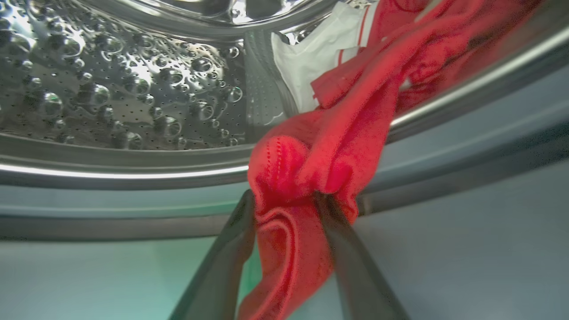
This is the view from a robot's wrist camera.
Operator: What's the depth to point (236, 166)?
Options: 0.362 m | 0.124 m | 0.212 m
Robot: 0.124 m
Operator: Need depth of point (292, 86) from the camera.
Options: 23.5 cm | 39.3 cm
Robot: 23.5 cm
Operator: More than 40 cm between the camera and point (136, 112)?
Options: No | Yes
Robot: No
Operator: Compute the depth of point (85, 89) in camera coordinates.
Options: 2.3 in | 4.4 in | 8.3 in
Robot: 8.3 in
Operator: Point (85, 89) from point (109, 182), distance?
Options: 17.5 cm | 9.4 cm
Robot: 17.5 cm
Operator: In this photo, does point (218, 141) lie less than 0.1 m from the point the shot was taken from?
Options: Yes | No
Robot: No
